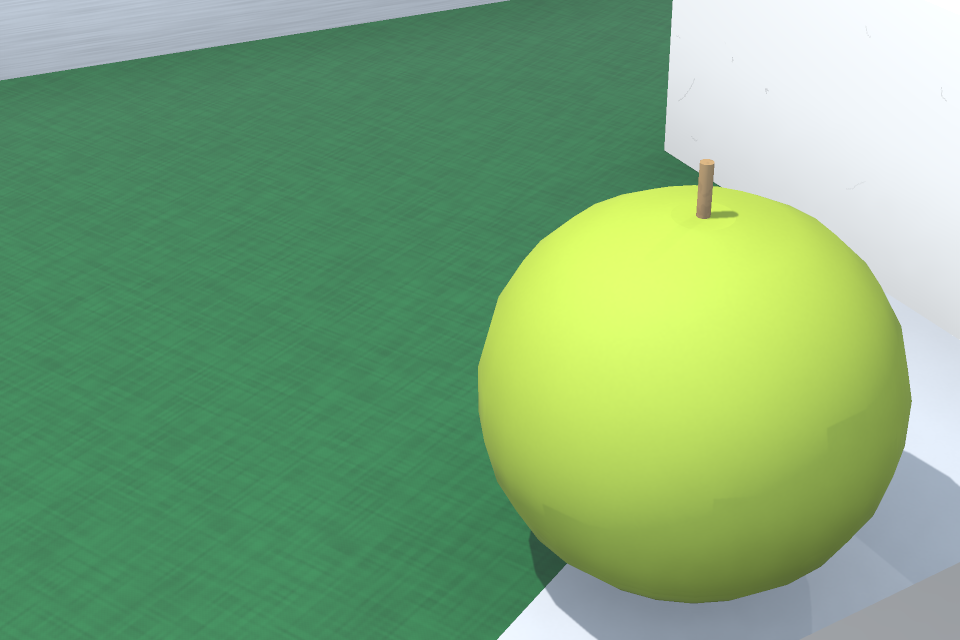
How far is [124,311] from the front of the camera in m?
0.400

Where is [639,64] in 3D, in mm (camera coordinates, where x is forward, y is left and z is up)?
(534, -52, 83)

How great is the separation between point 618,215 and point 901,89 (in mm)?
124

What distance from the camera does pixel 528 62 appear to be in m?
0.536

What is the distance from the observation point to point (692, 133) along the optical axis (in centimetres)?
46.2

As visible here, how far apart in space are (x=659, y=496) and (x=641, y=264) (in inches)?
1.52

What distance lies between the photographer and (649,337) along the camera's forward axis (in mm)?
267

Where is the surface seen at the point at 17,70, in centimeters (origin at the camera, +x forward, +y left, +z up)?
(52.6, 14.8, 8.0)

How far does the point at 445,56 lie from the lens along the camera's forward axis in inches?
21.31

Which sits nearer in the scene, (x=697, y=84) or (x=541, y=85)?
(x=697, y=84)

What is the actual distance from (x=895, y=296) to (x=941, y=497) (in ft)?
0.266

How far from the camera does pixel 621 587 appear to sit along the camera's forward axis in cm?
29.1

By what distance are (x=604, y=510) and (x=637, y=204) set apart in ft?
0.182

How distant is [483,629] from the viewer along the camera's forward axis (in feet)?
0.986

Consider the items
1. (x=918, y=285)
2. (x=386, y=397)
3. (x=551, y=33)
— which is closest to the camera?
(x=386, y=397)

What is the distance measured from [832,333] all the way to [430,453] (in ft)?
0.350

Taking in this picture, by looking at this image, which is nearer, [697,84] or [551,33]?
[697,84]

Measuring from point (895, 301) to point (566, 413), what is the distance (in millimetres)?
157

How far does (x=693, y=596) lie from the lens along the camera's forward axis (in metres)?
0.285

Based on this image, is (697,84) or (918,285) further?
(697,84)

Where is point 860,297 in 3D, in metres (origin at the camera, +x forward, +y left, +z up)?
(0.279, -0.065, 0.004)

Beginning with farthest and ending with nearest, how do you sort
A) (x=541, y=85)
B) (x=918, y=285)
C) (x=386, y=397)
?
(x=541, y=85) → (x=918, y=285) → (x=386, y=397)

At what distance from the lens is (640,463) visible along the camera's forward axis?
267mm
